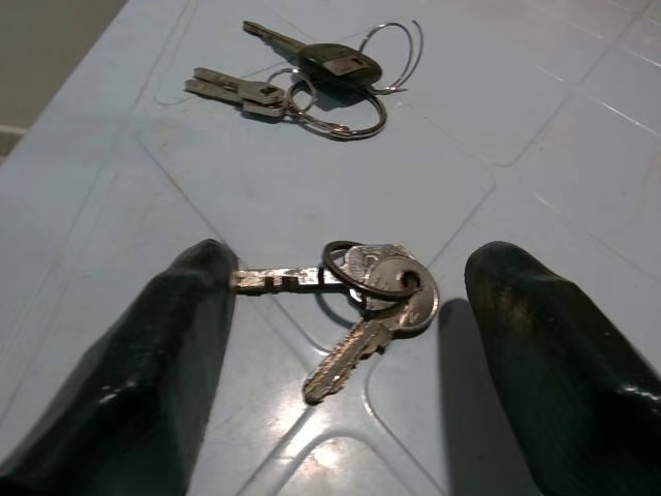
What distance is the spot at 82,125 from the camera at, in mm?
133 mm
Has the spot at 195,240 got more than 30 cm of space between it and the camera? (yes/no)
No
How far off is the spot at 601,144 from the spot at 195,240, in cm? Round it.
18 cm
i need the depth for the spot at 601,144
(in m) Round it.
0.18 m
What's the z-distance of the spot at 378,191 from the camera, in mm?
135 mm
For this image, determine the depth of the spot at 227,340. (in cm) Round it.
10 cm
